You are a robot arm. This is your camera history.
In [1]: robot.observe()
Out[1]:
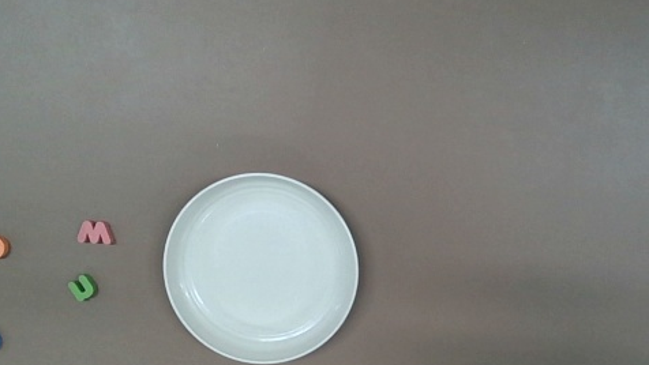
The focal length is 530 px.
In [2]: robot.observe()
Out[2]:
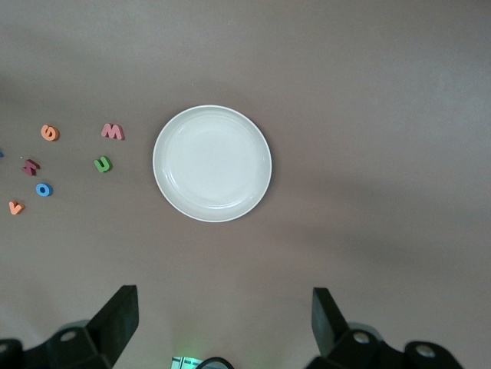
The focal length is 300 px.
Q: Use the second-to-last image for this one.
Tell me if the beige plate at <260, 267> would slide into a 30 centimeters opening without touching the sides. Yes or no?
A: Yes
